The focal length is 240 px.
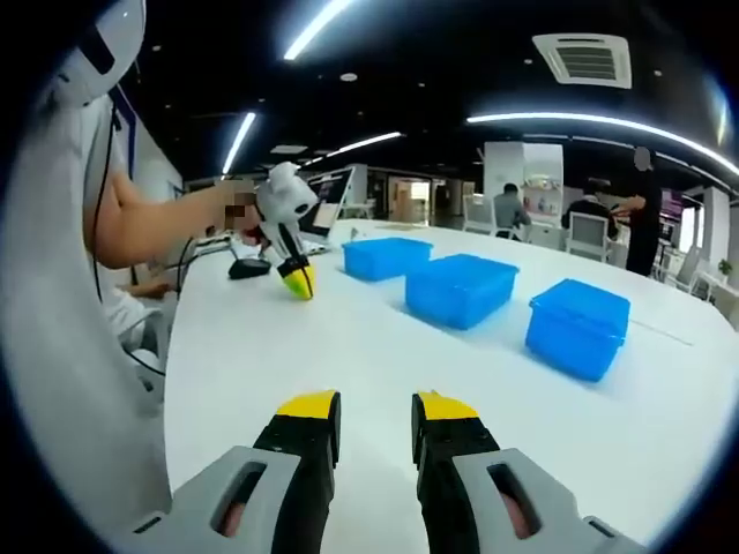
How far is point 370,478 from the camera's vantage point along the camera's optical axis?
109mm

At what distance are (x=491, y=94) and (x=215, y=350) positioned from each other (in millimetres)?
3823

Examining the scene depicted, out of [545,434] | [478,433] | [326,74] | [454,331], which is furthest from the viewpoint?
[326,74]

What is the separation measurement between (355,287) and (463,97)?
3.698m

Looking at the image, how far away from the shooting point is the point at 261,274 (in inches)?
18.99

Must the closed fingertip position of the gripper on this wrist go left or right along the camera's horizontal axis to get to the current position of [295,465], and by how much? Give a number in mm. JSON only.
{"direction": "left", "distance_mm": 34}

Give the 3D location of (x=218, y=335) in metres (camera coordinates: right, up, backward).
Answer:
(-0.196, -0.071, -0.254)

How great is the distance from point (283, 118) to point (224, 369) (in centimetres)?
462.6

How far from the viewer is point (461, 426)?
73 mm

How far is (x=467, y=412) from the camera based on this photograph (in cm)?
8.2

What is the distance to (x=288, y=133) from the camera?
159.11 inches

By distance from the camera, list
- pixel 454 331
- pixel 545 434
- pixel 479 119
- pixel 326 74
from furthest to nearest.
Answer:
pixel 479 119 > pixel 326 74 > pixel 454 331 > pixel 545 434

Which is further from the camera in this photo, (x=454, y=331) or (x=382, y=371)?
(x=454, y=331)

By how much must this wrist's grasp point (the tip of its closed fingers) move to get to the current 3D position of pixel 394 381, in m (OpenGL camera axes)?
(0.005, -0.034, -0.070)

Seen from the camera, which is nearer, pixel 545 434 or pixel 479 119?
pixel 545 434

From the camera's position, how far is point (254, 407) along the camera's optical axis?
0.157 m

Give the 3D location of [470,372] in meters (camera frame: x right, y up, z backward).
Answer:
(0.089, -0.088, -0.204)

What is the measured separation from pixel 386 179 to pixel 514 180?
2529 mm

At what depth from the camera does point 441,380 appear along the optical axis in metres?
0.197

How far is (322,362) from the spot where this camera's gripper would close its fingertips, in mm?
116

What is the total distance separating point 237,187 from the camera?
31.1 cm

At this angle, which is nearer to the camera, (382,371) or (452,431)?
(452,431)

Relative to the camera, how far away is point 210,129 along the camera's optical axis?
3.142m

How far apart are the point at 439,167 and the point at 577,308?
465.9cm

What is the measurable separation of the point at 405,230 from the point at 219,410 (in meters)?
1.095

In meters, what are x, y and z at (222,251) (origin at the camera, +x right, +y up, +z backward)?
(-0.563, 0.101, -0.765)

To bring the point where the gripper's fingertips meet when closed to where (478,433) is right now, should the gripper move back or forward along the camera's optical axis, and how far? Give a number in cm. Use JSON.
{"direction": "back", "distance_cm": 6.1}
